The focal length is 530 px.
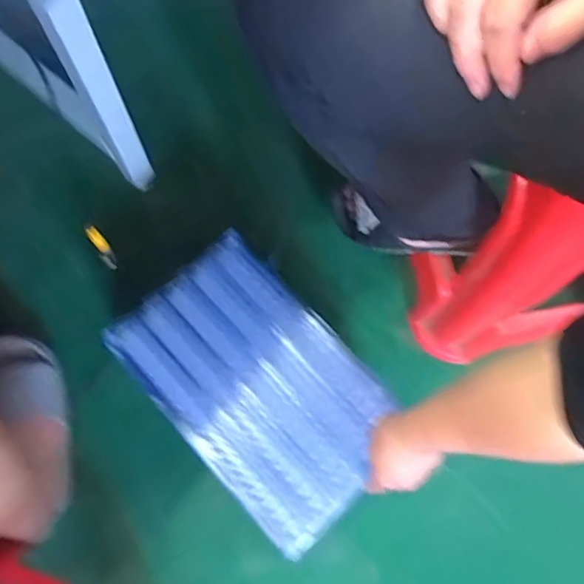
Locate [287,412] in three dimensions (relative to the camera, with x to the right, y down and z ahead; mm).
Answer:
(-6, 161, 698)

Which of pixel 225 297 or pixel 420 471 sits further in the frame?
pixel 225 297

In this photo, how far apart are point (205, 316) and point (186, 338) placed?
0.130ft

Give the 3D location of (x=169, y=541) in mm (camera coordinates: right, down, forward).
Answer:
(-175, 357, 751)

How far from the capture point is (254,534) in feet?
2.585

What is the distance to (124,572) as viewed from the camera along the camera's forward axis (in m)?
0.713

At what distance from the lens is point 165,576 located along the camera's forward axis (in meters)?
0.732

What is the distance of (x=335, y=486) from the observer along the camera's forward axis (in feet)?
2.212

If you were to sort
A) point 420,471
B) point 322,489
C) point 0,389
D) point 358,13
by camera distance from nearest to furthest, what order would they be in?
point 358,13 < point 420,471 < point 322,489 < point 0,389

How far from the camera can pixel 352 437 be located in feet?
2.260

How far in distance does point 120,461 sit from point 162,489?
0.073 metres

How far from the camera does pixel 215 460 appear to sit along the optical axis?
689 millimetres

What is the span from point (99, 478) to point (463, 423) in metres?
0.539

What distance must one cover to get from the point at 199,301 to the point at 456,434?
39.3 cm

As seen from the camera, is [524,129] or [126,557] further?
[126,557]

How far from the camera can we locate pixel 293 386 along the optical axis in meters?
0.707

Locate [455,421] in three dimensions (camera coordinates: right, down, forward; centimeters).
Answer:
(14.6, 11.6, 46.9)

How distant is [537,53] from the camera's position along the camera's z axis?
0.315 m

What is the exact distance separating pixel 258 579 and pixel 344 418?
0.969 feet

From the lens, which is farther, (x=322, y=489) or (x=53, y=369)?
(x=53, y=369)

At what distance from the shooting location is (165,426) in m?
0.813

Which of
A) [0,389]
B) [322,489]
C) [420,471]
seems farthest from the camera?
[0,389]

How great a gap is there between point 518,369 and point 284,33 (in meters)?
0.326
